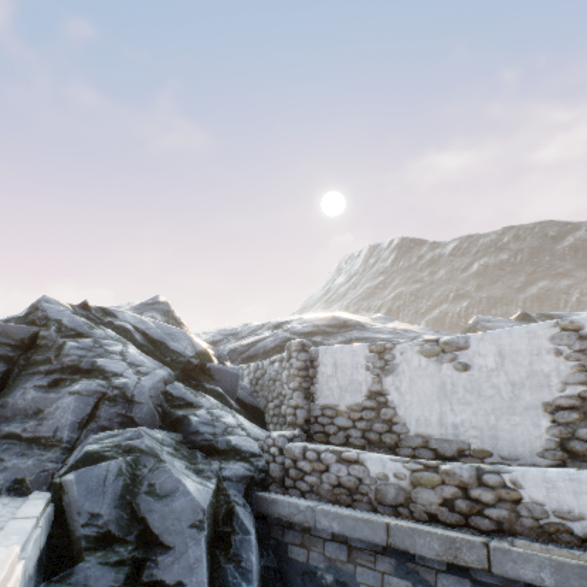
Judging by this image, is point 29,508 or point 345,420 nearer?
point 29,508

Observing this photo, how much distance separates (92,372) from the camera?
9548mm

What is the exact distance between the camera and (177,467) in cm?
818

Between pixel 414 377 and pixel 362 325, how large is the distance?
15.4 m

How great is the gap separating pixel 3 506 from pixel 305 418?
6.03 m

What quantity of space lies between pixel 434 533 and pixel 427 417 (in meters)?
2.14

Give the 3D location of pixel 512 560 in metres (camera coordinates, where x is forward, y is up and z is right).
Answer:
(5.79, -3.37, 2.70)

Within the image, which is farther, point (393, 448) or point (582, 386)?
point (393, 448)

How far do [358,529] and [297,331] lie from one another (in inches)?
565

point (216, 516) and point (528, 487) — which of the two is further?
point (216, 516)

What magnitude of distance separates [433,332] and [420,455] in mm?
17864

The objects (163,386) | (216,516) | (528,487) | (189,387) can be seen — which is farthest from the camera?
(189,387)

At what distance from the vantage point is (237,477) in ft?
29.1

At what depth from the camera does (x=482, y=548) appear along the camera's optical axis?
6.03m

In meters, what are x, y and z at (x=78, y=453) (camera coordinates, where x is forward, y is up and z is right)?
(8.19, -3.14, -4.20)

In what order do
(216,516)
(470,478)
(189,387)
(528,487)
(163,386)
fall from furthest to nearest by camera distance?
(189,387), (163,386), (216,516), (470,478), (528,487)

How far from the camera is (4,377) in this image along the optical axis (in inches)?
409

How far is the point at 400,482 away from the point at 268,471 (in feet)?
9.81

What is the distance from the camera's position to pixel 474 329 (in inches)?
1165

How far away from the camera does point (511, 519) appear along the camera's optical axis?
6231 millimetres

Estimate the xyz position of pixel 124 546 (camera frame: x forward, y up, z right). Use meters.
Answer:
(7.13, -4.35, -2.89)

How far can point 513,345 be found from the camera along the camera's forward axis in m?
7.52

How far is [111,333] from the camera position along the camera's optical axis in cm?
1126
